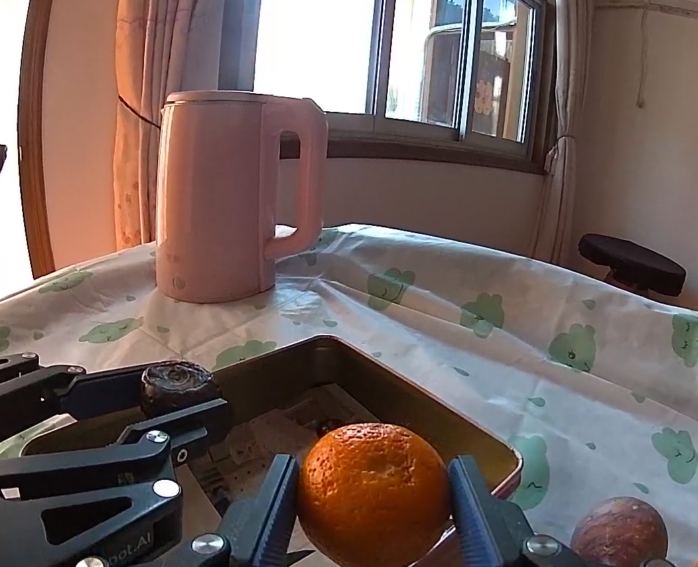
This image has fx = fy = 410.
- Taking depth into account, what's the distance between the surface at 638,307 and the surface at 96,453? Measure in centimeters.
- around 41.6 cm
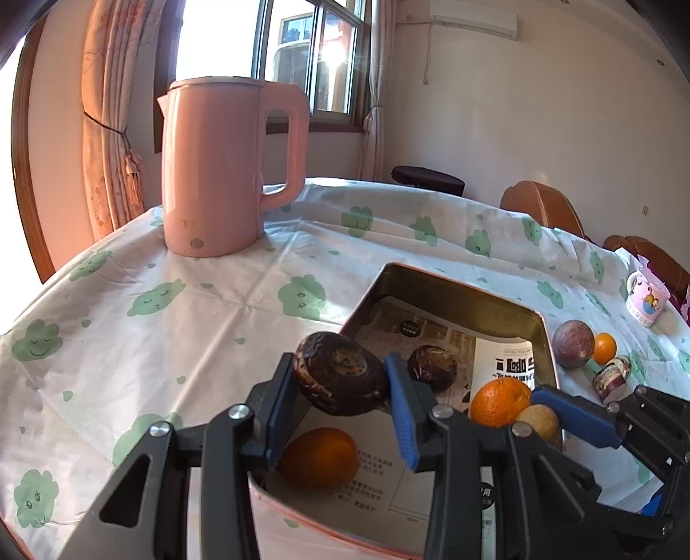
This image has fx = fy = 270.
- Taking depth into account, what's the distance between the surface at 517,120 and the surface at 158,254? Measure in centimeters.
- around 263.8 cm
